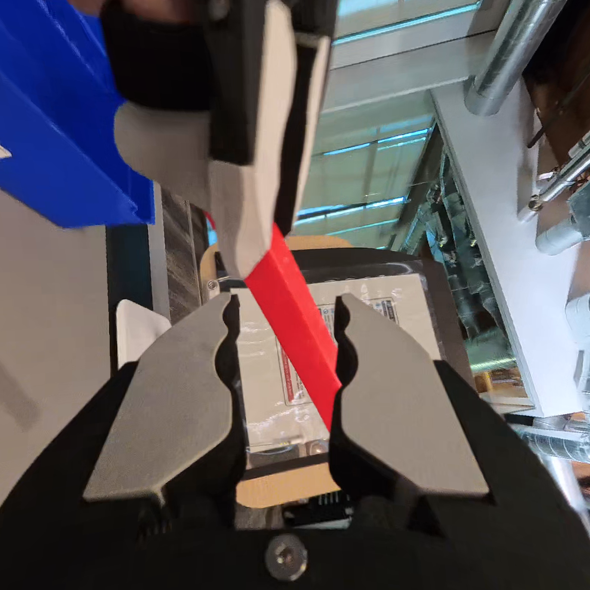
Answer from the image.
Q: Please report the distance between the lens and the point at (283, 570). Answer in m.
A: 0.050 metres
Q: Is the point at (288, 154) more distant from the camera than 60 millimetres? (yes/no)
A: Yes
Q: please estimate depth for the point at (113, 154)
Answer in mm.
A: 420 millimetres
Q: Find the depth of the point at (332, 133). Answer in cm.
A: 358.6 centimetres
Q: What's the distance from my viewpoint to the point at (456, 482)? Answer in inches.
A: 2.4 inches
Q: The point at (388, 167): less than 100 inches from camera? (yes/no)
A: No
